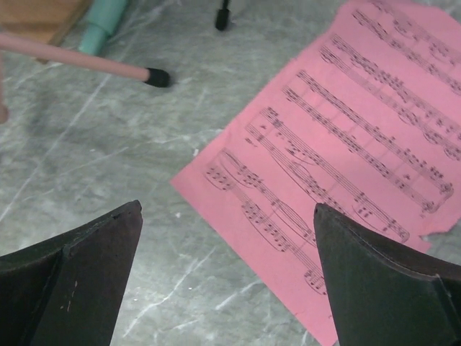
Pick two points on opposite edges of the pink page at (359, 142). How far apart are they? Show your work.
Real size ≈ 21.2 cm
Edges: (283, 68), (448, 229)
Size in pixels = √((448 − 283)² + (229 − 68)²) = 231 px
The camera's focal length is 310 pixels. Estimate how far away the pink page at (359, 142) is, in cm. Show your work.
Distance from the camera = focal length × real size ÷ size in pixels = 310 × 21.2 ÷ 231 = 28.5 cm
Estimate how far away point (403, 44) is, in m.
0.299
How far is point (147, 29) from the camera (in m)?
0.376
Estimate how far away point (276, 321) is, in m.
0.283
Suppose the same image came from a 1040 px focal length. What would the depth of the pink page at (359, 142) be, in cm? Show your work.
Distance from the camera = focal length × real size ÷ size in pixels = 1040 × 21.2 ÷ 231 = 95.4 cm
